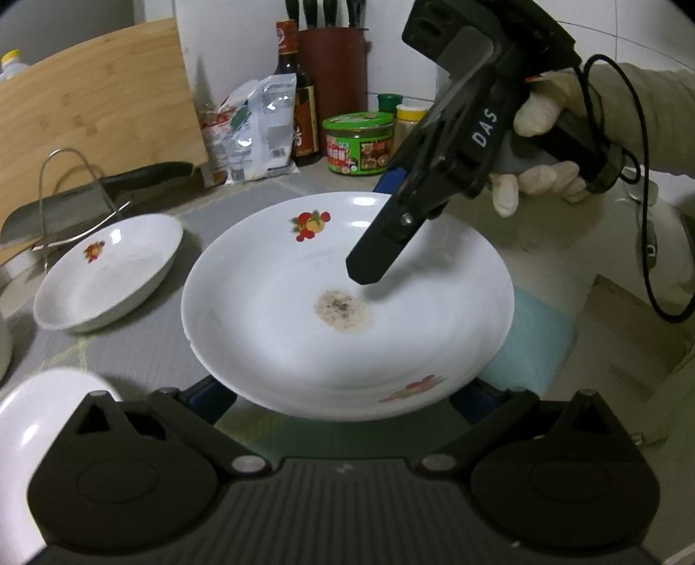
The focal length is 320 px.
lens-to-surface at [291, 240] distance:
21 cm.
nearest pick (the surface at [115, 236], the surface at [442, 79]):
The surface at [115, 236].
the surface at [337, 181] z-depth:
42 cm.
